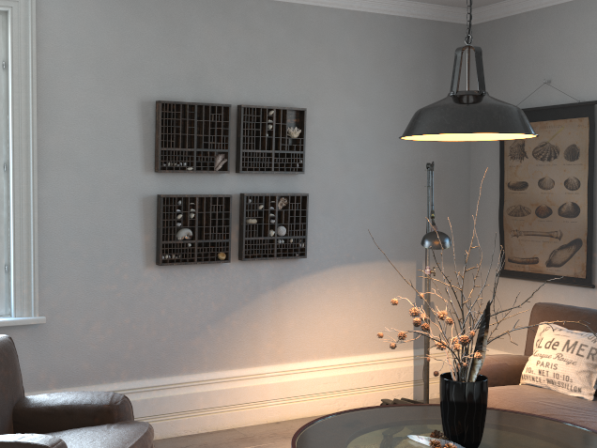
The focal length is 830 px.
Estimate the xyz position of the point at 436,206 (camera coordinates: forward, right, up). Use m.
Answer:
(5.98, 0.97, 0.13)

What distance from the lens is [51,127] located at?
448 centimetres

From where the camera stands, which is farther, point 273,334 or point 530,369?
point 273,334

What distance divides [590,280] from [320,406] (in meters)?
1.85

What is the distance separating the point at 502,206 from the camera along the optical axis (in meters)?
5.82

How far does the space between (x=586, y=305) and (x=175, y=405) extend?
2.60 meters

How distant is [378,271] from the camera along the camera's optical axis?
5.72m

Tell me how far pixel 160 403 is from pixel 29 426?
50.7 inches

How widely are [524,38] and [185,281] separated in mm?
2786

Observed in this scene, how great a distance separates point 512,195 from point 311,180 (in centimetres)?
140

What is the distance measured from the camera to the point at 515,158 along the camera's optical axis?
5713 millimetres

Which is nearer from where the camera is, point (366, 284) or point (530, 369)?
point (530, 369)

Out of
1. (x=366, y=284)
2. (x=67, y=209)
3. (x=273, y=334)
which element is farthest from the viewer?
(x=366, y=284)

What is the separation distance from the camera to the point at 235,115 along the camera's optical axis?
509 centimetres

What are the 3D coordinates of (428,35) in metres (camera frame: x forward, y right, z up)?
(5.88, 0.90, 1.31)

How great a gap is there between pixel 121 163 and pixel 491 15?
9.34 feet

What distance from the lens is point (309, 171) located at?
17.7 feet

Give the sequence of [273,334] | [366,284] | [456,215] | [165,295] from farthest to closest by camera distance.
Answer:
1. [456,215]
2. [366,284]
3. [273,334]
4. [165,295]

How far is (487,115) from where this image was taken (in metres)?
2.96

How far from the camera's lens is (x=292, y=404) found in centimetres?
534

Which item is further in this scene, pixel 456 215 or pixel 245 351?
pixel 456 215

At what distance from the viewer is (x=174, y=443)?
4769mm

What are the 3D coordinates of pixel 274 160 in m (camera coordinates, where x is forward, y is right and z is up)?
(5.21, -0.15, 0.40)
